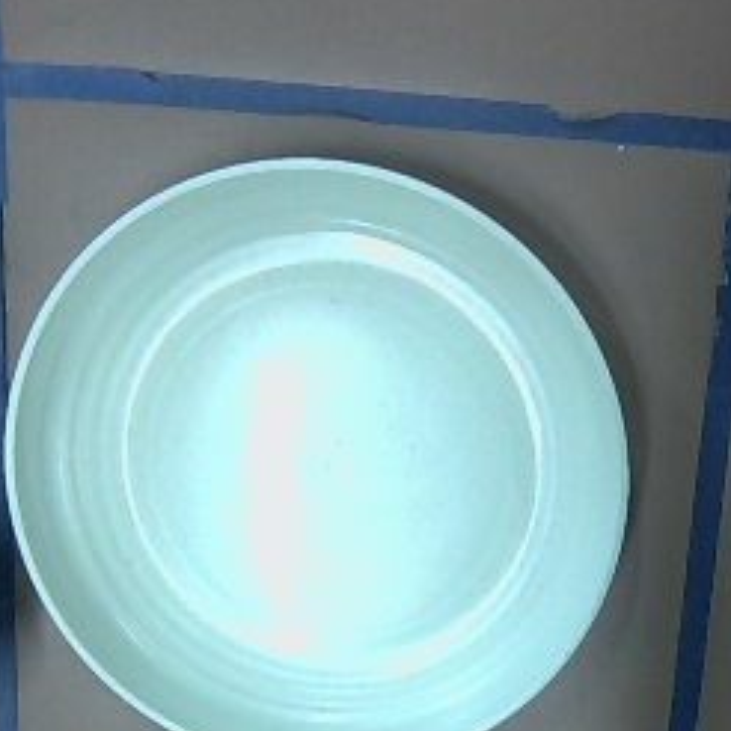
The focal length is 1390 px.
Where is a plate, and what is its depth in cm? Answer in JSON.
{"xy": [316, 447], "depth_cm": 45.5}
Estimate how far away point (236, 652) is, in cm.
47.0
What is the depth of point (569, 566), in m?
0.456
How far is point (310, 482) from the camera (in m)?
0.458
